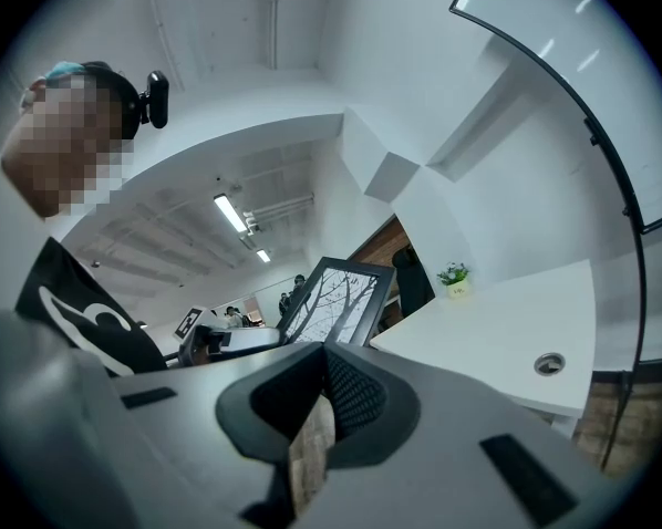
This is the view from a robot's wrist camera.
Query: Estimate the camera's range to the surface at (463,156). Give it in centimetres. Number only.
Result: 65.1
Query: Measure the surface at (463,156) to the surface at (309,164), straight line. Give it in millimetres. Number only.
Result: 2332
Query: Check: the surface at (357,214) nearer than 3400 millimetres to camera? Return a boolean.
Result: True
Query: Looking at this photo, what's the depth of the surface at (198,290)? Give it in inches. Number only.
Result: 180.2
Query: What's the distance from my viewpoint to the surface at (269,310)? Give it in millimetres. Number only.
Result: 4949
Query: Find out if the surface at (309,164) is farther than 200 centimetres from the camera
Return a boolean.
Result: True
